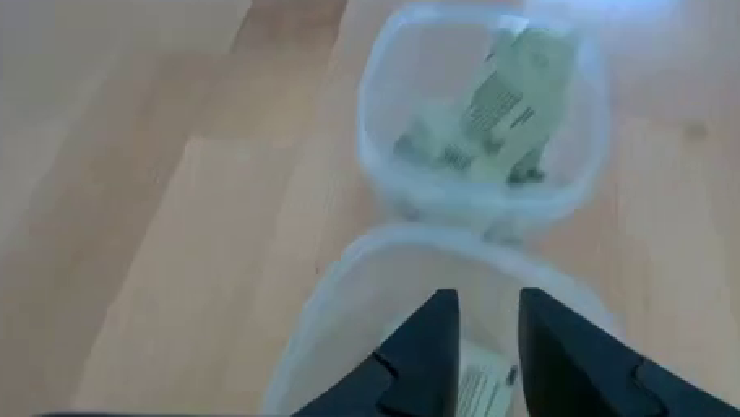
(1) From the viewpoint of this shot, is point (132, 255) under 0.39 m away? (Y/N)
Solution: Y.
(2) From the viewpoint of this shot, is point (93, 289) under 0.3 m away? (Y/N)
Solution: Y.
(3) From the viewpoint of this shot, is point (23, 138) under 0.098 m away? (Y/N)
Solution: N.
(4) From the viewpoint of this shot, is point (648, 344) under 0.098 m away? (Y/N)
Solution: N.
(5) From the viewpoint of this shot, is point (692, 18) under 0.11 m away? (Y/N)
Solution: N.
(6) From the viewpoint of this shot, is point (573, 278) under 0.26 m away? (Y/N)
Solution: Y.
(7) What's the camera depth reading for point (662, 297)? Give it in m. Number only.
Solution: 0.194
